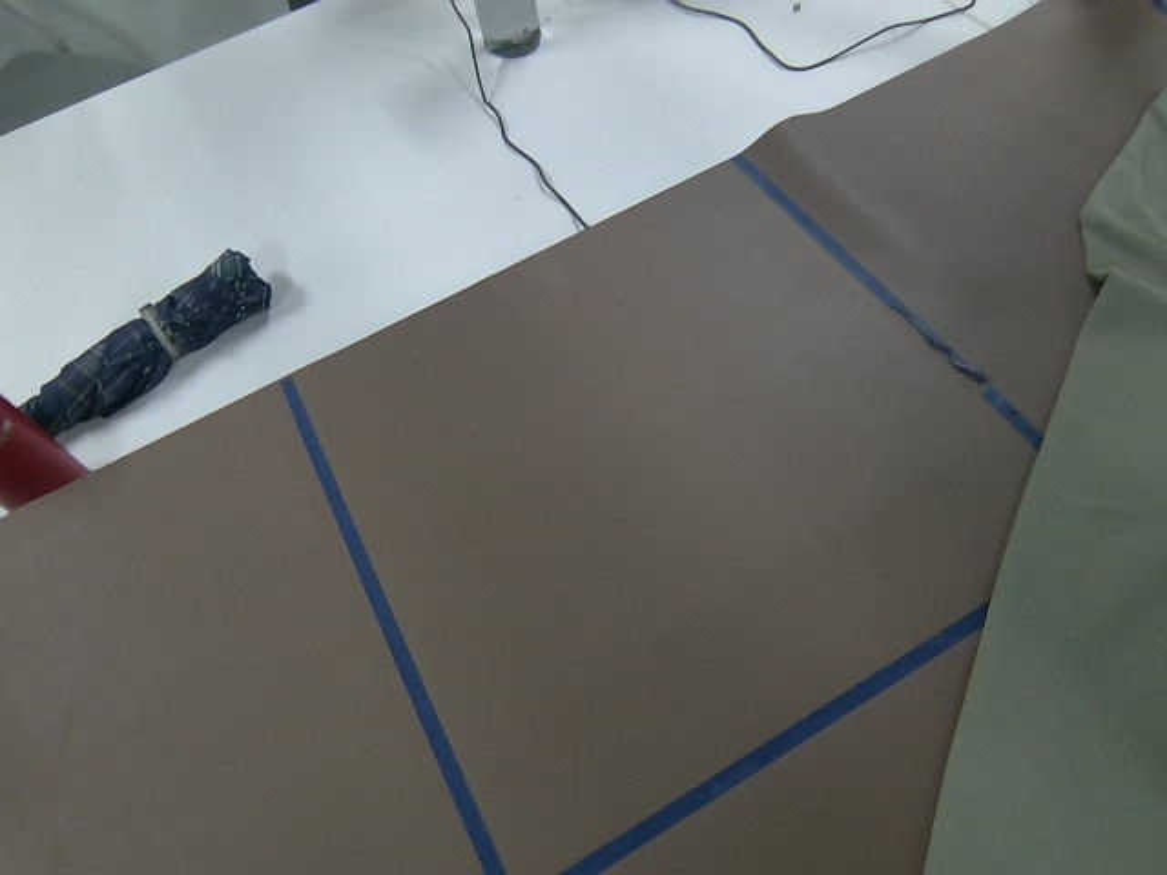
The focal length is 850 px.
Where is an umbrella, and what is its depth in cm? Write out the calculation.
Position in the image: (119, 369)
Endpoints: (129, 323), (165, 375)
Size in pixels = sqrt((165 - 129)^2 + (375 - 323)^2) = 63 px
Real size ≈ 5.5 cm
Depth = focal length * real size / size in pixels = 850 * 5.5 / 63 = 74.2 cm
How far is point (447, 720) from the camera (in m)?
0.478
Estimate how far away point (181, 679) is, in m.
0.512
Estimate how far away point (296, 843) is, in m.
0.452
